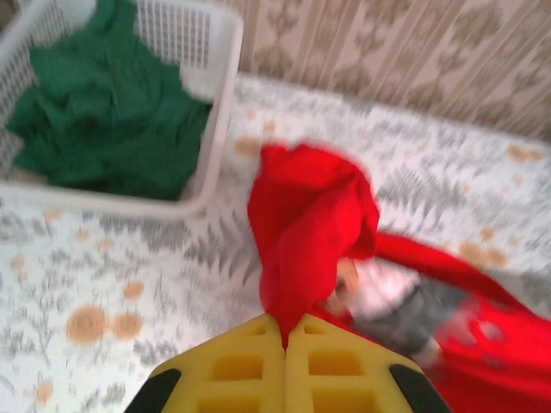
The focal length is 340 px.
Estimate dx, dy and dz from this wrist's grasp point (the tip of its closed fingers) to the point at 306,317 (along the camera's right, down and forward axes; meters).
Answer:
(0.006, -0.006, -0.007)

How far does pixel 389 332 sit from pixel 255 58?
0.47 meters

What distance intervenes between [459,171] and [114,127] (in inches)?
20.99

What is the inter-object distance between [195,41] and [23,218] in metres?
0.34

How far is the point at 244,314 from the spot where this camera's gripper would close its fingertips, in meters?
0.31

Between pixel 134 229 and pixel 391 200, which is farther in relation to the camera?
pixel 391 200

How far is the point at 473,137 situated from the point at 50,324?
70.2cm

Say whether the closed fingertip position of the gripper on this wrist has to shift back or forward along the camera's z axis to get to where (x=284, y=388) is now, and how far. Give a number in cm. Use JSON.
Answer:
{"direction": "back", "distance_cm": 3.5}

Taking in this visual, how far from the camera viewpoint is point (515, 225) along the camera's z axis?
53.0 cm

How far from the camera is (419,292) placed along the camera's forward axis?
1.186 feet

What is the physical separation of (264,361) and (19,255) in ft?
1.37

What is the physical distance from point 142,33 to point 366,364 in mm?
577

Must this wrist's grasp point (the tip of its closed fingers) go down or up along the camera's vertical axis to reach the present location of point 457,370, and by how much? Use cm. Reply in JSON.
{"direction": "down", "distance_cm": 12.1}

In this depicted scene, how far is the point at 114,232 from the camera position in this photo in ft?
1.33

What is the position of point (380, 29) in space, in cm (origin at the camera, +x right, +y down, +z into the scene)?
(15.5, -27.1, 50.8)

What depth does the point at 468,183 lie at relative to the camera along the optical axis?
21.82 inches

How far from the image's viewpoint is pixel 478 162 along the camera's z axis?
0.58 metres

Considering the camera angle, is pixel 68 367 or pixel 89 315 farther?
pixel 89 315

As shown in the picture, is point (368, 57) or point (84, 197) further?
point (368, 57)

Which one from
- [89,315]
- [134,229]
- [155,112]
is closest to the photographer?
[89,315]

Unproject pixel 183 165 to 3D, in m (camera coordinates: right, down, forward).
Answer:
(-0.122, -0.053, 0.432)

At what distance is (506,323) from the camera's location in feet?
1.08

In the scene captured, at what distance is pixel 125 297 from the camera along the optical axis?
1.220 feet

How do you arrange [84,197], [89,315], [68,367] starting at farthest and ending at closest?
[89,315] → [68,367] → [84,197]

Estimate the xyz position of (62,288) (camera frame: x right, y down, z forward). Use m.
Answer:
(-0.237, 0.089, 0.364)

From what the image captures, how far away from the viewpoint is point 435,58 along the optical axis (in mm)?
541

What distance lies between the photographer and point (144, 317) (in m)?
0.37
